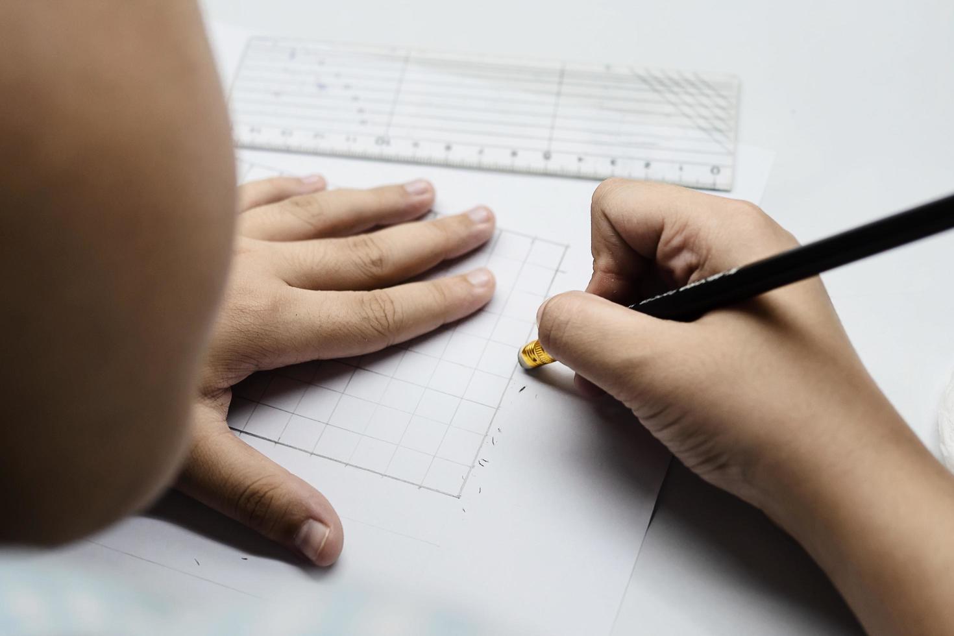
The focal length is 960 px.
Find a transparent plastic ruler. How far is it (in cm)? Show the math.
Location: (485, 111)
Edge pixels: (233, 91), (734, 134)
Size in pixels = sqrt((734 - 233)^2 + (134 - 91)^2) = 503 px
Actual size: about 15.4 cm
Distance from the camera = focal length * actual size / size in pixels = 960 * 15.4 / 503 = 29.4 cm
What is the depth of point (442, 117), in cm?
29.6
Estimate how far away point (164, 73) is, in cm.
14.7
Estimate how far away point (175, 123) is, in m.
0.148
